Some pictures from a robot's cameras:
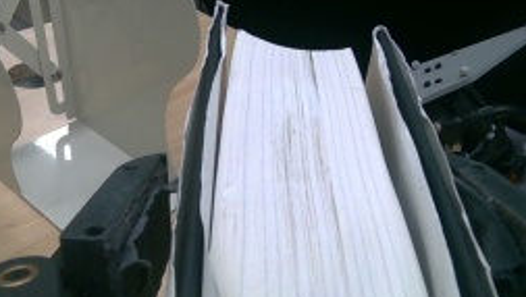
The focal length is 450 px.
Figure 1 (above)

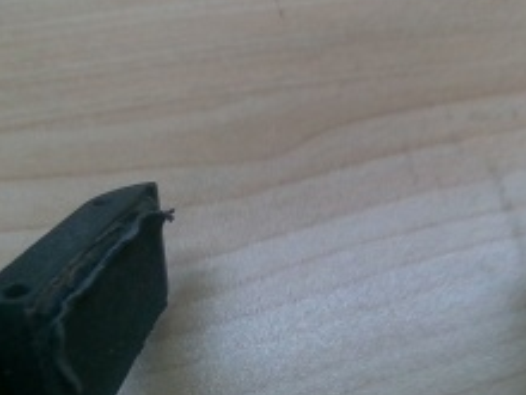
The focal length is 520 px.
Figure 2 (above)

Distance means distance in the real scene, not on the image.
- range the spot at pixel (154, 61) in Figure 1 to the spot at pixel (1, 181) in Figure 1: 150 mm
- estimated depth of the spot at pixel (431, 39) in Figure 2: 137 mm
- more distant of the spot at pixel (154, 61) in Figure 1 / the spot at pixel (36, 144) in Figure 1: The spot at pixel (36, 144) in Figure 1
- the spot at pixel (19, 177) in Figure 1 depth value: 333 mm
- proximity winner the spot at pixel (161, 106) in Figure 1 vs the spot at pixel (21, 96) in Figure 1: The spot at pixel (161, 106) in Figure 1
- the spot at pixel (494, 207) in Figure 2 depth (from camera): 115 mm
